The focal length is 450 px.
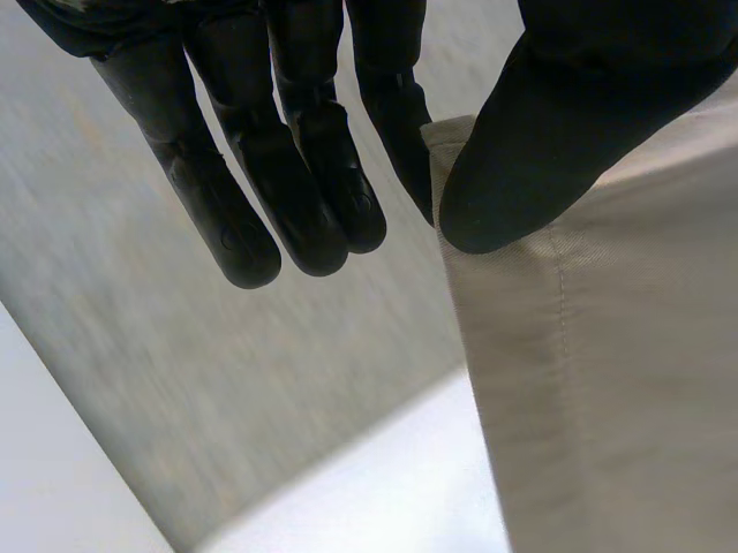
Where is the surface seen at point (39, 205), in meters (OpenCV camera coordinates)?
(-0.465, -0.106, 0.632)

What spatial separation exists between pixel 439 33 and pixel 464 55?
5.2 cm

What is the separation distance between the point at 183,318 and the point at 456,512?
456 millimetres

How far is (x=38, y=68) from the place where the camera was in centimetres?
63.0

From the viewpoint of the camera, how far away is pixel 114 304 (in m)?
0.647

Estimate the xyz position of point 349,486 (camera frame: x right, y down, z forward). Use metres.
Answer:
(-0.026, 0.264, 0.575)

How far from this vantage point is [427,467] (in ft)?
1.704

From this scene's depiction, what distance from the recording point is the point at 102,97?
64.3 centimetres

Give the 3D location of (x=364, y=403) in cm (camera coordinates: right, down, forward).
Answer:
(-0.8, 19.2, 70.3)

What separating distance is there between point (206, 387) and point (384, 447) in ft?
0.899

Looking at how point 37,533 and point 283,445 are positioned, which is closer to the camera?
point 37,533

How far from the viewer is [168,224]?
65.7cm

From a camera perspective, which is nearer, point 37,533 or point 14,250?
point 37,533

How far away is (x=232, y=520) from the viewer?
67.4 cm

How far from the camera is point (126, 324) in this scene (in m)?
0.649

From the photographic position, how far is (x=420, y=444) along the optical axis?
0.581 metres

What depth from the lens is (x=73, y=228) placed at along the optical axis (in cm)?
63.8

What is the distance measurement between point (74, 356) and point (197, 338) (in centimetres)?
17.1

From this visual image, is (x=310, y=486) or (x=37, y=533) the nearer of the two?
(x=37, y=533)

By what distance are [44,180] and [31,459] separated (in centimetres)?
37.4

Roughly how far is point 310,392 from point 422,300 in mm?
224
